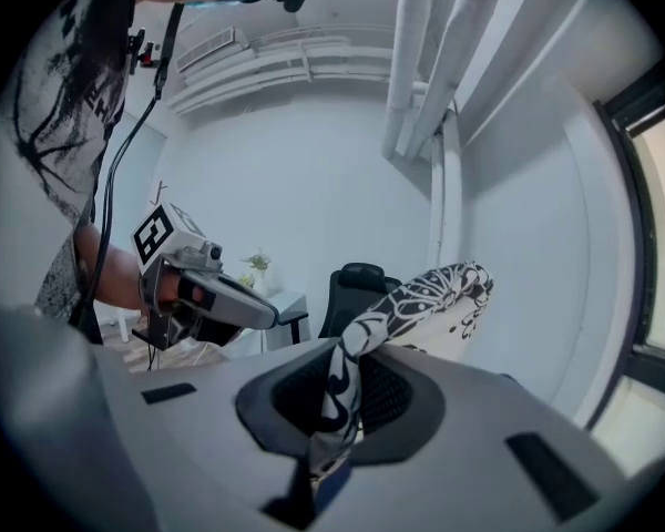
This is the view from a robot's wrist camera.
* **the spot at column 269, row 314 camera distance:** 176 mm
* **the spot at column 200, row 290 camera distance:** 149 mm
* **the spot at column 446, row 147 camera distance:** 666 mm
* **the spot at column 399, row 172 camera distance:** 1203 mm
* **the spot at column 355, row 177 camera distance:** 1267 mm
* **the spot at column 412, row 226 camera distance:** 1216 mm
